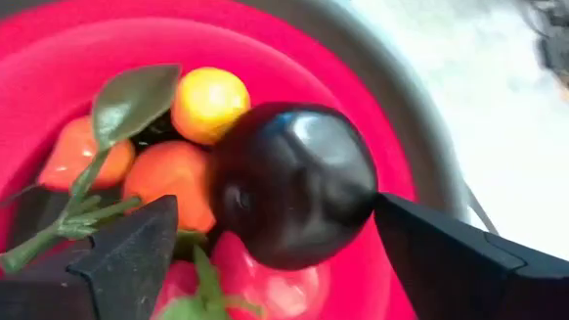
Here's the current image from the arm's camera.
**Question:** If the camera pans left, will the red bowl near (2, 90) drift toward the middle of the frame?
**Answer:** yes

**Question:** When a scanner sweeps this picture from top to bottom, does it reach the dark round fruit near (296, 182) later than the strawberry near (266, 286)?
**Answer:** no

**Question:** Would a line sliding down from the top of the photo reach the strawberry near (266, 286) before the dark round fruit near (296, 182)?
**Answer:** no

